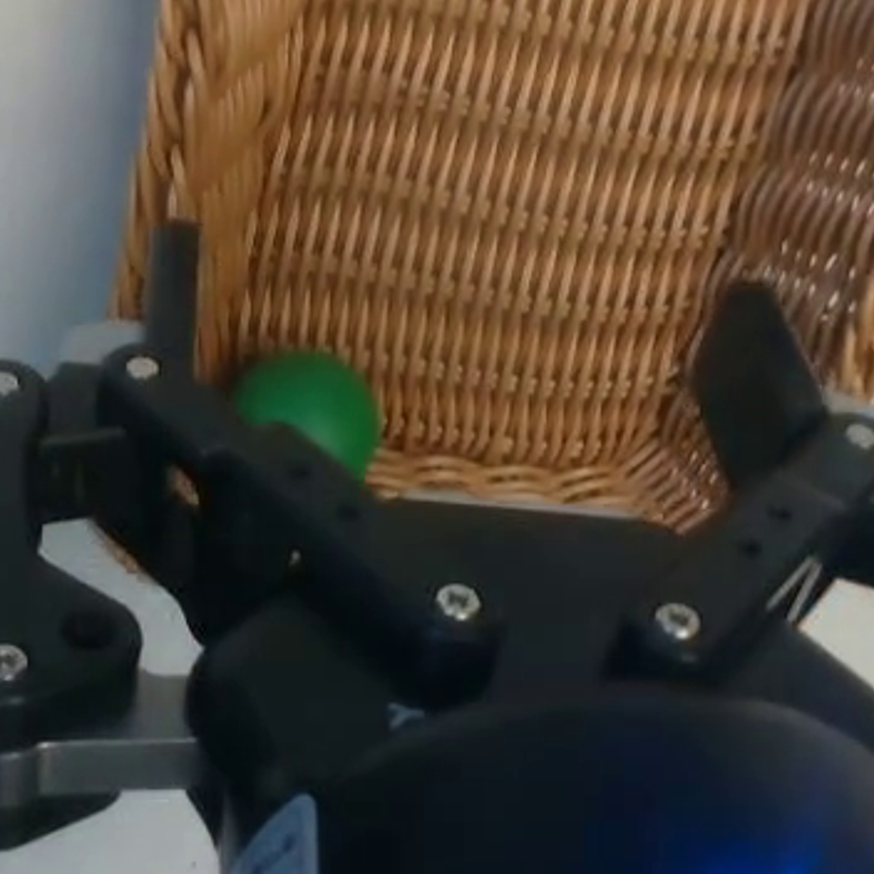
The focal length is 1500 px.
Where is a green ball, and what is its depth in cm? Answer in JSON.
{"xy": [306, 391], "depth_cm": 40.2}
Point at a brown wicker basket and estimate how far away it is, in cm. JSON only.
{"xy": [477, 127], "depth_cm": 39.3}
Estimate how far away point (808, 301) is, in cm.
38.4
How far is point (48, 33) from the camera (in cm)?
39.3
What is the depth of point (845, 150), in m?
0.373
